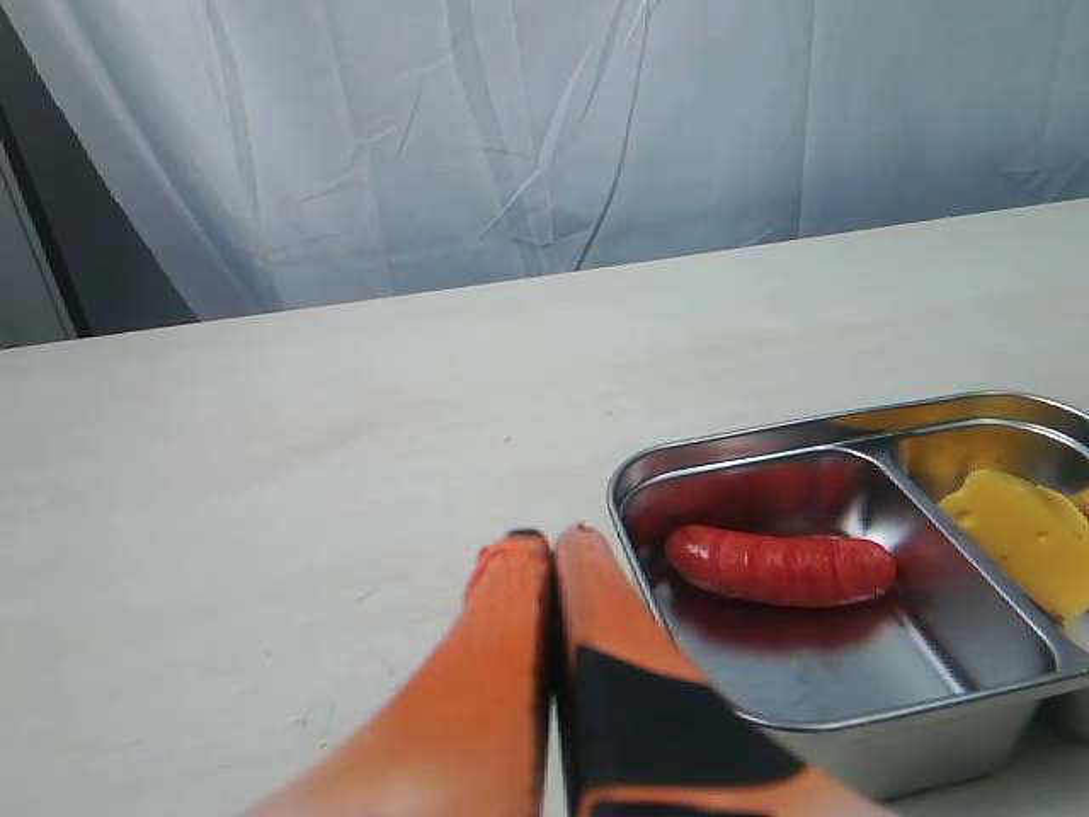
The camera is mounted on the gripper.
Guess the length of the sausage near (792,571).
9.2 cm
